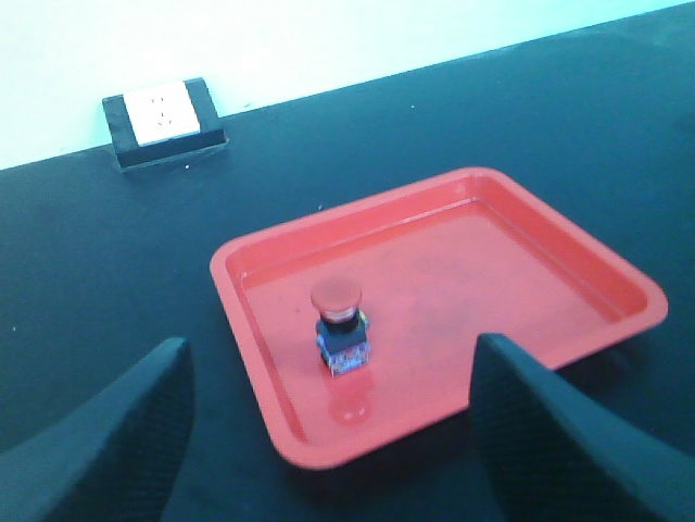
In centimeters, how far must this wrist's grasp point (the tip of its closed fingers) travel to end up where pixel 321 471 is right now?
28.5

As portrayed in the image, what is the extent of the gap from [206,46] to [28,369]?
50.7 cm

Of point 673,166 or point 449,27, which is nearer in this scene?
point 673,166

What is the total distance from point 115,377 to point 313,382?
170 mm

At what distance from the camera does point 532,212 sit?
21.30 inches

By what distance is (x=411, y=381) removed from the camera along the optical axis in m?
0.42

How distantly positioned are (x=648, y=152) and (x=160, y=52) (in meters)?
0.66

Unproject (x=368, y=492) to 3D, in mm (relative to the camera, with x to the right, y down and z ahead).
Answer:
(21, 170, 359)

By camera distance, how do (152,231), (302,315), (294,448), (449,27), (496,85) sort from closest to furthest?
1. (294,448)
2. (302,315)
3. (152,231)
4. (496,85)
5. (449,27)

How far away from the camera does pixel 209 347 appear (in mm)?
472

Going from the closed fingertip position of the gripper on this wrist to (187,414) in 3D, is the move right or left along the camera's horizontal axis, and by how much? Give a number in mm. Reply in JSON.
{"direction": "left", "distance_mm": 32}

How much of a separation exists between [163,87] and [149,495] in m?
0.76

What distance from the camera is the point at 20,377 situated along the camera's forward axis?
0.47 metres

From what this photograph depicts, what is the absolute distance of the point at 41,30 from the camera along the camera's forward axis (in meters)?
0.69

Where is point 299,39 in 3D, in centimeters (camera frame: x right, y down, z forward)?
(-5.8, -30.3, 83.0)

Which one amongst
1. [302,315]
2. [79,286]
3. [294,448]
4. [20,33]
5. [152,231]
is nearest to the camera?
[294,448]

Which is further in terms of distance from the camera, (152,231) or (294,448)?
(152,231)

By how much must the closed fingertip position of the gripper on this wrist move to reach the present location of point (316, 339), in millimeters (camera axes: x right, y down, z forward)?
(-16, 52, 303)

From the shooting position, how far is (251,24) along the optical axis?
789 millimetres

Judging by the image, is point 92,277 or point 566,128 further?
point 566,128

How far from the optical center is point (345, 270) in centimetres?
53.4

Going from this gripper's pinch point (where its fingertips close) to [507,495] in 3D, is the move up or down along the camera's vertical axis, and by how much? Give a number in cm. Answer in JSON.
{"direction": "down", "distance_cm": 1.9}

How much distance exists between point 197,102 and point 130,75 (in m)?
0.10

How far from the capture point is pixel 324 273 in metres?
0.53

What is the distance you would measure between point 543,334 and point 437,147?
0.34 metres

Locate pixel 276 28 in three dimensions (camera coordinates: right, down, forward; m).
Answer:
(-0.091, -0.310, 0.806)

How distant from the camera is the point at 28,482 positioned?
0.212 ft
